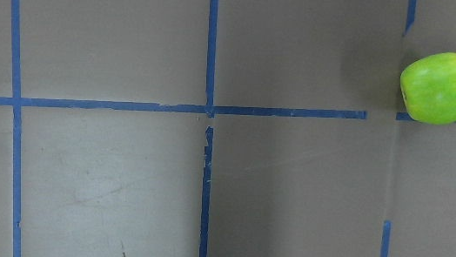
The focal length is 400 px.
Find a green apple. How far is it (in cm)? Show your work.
Location: (427, 81)
Endpoints: (428, 57), (428, 122)
Size in the image = 122 - 57 = 65 px
Actual size ≈ 7.6 cm
Distance = focal length × actual size / size in the image = 400 × 7.6 / 65 = 46.8 cm
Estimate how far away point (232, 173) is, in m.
0.51
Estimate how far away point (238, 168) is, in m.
0.51
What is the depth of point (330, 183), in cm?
51.9
